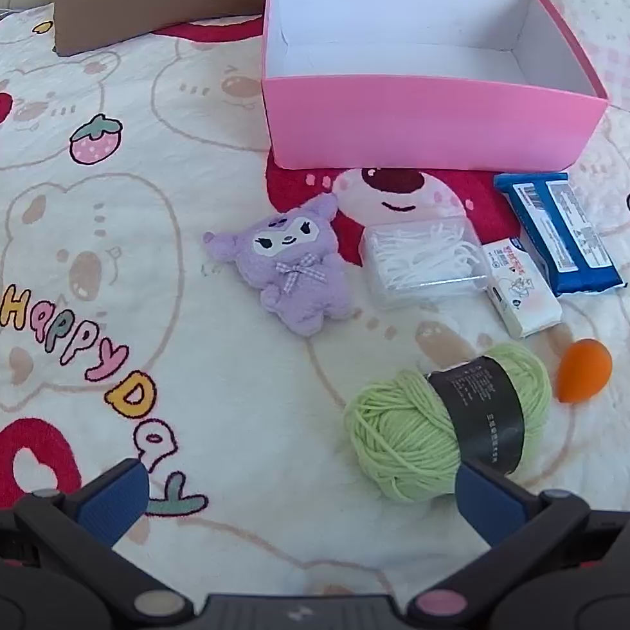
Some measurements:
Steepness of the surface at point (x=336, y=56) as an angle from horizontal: 7 deg
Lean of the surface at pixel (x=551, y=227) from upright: 80 deg
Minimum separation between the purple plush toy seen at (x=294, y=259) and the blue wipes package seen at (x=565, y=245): 0.142 meters
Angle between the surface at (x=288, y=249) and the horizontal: 6 deg
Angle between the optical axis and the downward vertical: 28 deg
